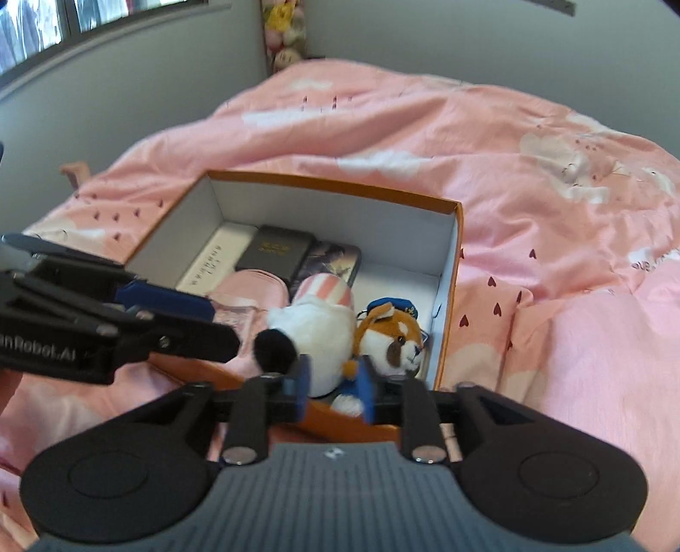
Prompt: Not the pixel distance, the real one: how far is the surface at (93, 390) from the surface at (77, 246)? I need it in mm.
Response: approx. 213 mm

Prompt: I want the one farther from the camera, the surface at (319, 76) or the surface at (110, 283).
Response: the surface at (319, 76)

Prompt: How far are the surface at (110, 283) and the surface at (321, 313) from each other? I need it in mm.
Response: approx. 157 mm

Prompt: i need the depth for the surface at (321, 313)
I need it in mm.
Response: approx. 249 mm

